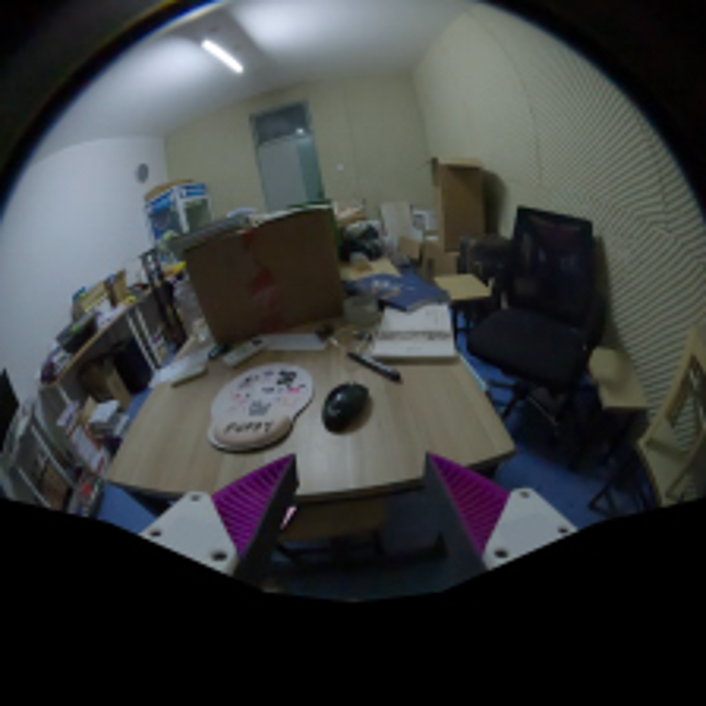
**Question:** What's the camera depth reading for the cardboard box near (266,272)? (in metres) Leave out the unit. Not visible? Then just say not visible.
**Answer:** 0.698

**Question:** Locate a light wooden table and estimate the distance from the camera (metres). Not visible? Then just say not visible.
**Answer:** (379,439), 0.409 metres

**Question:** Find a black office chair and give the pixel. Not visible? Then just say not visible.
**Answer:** (543,300)

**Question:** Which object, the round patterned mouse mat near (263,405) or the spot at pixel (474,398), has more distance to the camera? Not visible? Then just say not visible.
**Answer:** round patterned mouse mat near (263,405)

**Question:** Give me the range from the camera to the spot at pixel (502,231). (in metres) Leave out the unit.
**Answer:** 1.898

